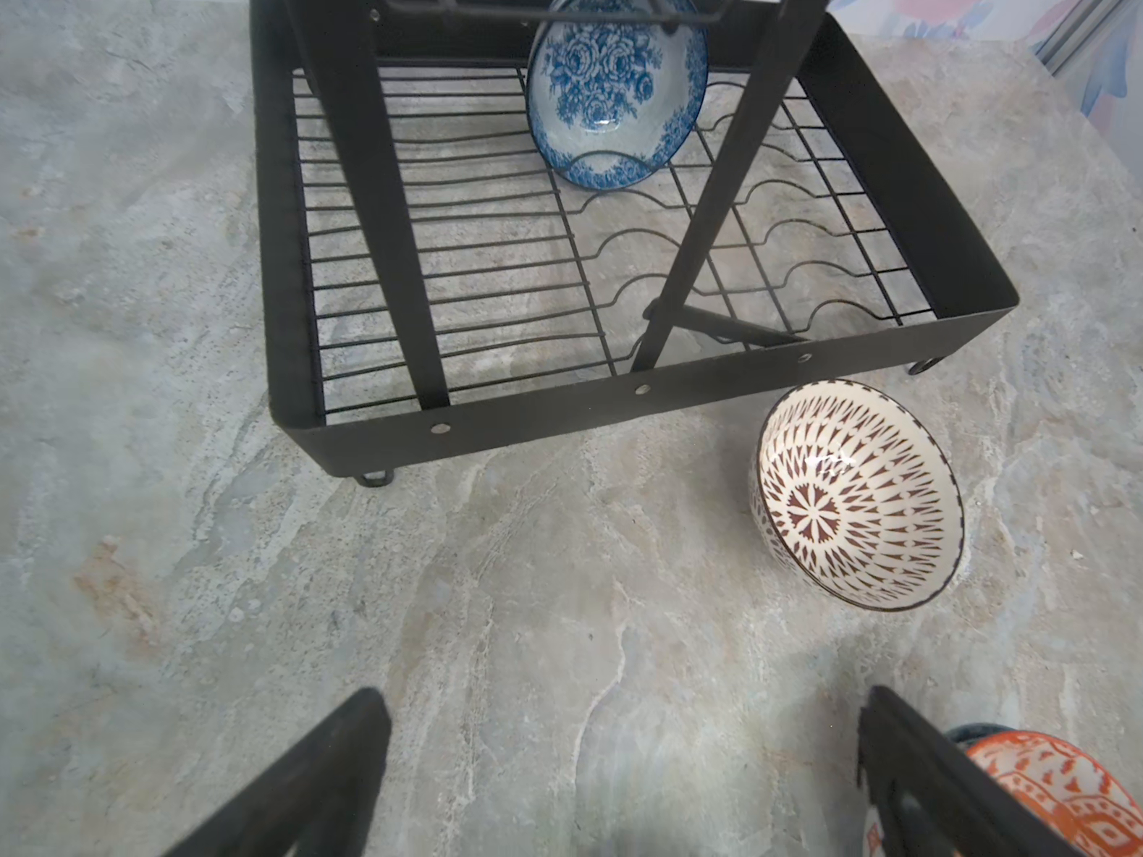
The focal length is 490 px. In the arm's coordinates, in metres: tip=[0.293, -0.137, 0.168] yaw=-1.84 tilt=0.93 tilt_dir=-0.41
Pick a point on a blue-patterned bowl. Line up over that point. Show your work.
Blue-patterned bowl: pixel (618, 80)
Spot straight below the gripper: (558, 697)
Error right in the image ≈ 0.020 m
Error up in the image ≈ 0.357 m
Image right, in the arm's axes = (cos(yaw), sin(yaw)) = (cos(-1.84), sin(-1.84)) = (-0.266, -0.964)
Image up, in the arm's axes = (-sin(yaw), cos(yaw)) = (0.964, -0.266)
Move = error right × image right + error up × image up = 0.020 × (-0.266, -0.964) + 0.357 × (0.964, -0.266) = (0.339, -0.114) m
New position = tip + move = (0.293, -0.137) + (0.339, -0.114) = (0.632, -0.251) m
Length of the move = √(0.339² + (-0.114)²) = 0.358 m
Lined up already (within 0.02 m)? 0.358 ≥ 0.02, so no
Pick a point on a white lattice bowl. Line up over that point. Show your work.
White lattice bowl: pixel (855, 490)
Spot straight below the gripper: (558, 697)
Error right in the image ≈ 0.171 m
Error up in the image ≈ 0.101 m
Image right, in the arm's axes = (cos(yaw), sin(yaw)) = (cos(-1.84), sin(-1.84)) = (-0.266, -0.964)
Image up, in the arm's axes = (-sin(yaw), cos(yaw)) = (0.964, -0.266)
Move = error right × image right + error up × image up = 0.171 × (-0.266, -0.964) + 0.101 × (0.964, -0.266) = (0.052, -0.192) m
New position = tip + move = (0.293, -0.137) + (0.052, -0.192) = (0.345, -0.329) m
Length of the move = √(0.052² + (-0.192)²) = 0.199 m
Lined up already (within 0.02 m)? 0.199 ≥ 0.02, so no
